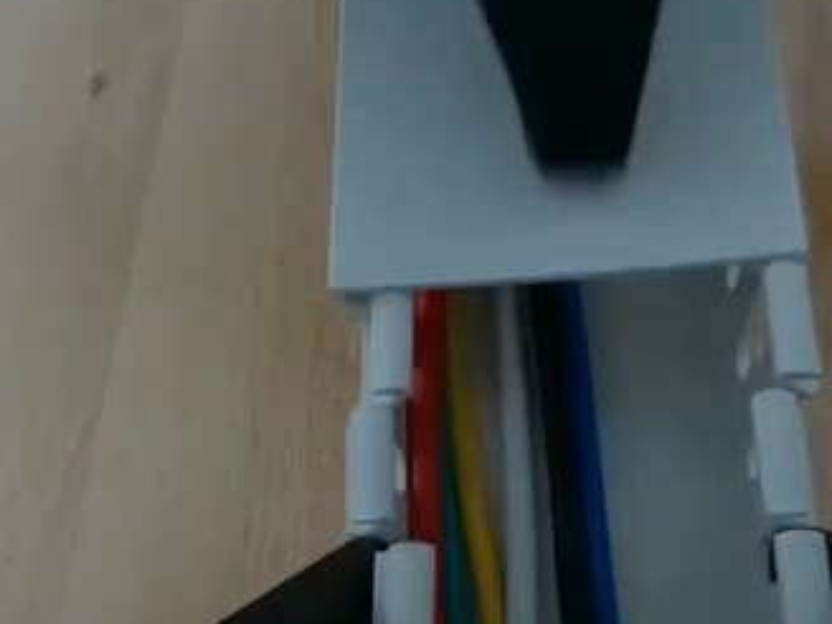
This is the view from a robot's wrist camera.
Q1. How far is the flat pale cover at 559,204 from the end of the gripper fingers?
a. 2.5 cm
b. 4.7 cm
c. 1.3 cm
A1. b.

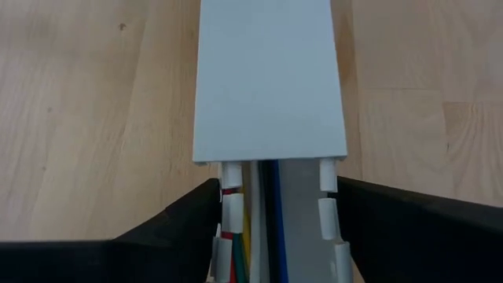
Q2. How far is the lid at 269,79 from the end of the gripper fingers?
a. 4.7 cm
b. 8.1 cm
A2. a.

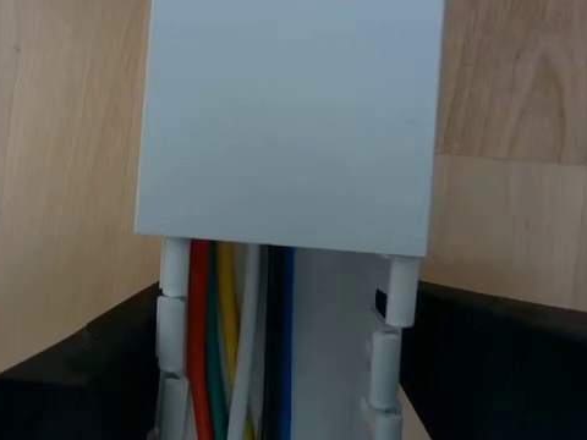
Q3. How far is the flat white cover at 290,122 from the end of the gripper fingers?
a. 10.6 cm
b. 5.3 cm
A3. b.

